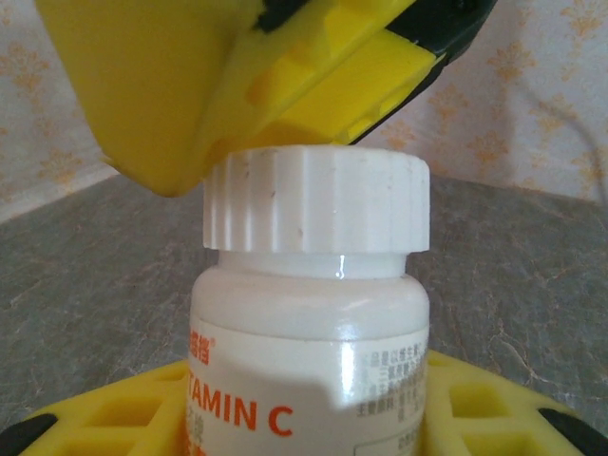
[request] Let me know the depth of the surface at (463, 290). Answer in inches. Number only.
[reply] 13.6
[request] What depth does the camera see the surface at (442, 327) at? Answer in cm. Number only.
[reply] 30.5
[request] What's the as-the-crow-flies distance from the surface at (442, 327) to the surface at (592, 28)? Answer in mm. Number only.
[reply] 440
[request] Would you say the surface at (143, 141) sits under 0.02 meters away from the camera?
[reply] No.
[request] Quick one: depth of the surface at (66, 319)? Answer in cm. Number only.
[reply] 31.0
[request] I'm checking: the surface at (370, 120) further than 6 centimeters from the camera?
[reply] Yes.
